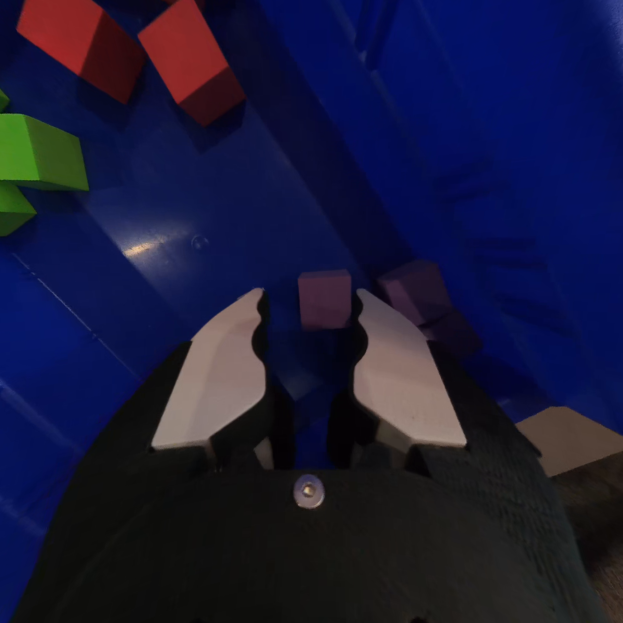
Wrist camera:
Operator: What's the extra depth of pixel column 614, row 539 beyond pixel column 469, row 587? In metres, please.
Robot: 0.175
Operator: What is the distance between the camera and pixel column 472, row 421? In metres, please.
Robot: 0.066
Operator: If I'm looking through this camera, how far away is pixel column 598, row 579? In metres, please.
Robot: 0.211
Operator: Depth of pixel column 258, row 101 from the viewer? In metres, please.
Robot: 0.124
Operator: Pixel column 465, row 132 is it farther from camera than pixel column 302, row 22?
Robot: No
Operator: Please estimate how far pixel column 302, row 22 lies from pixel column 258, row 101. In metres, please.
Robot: 0.038
